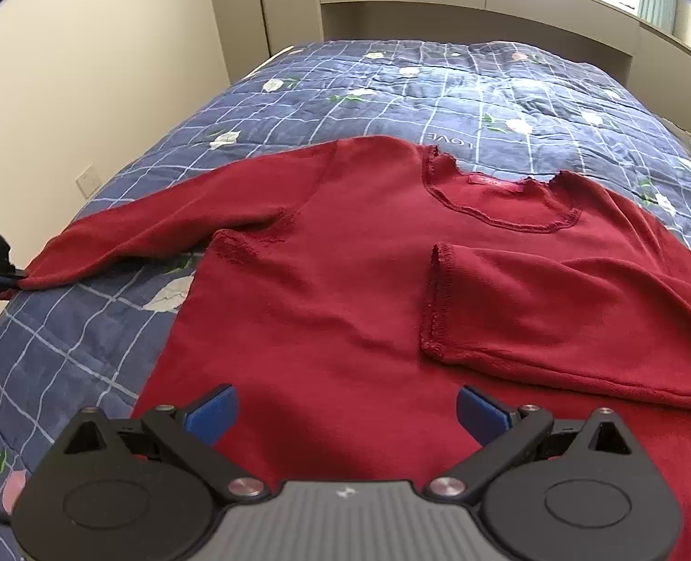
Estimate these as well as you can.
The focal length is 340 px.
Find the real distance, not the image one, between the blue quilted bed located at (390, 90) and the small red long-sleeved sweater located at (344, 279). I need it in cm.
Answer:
Roughly 44.2 cm.
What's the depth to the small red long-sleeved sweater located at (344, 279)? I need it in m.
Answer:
Somewhere near 0.244 m.
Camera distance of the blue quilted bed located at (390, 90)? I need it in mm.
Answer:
Maybe 528 mm.
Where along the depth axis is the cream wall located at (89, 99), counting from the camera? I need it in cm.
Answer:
86.1 cm.
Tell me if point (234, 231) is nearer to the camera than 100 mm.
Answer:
No
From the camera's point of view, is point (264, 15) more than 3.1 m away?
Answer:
No
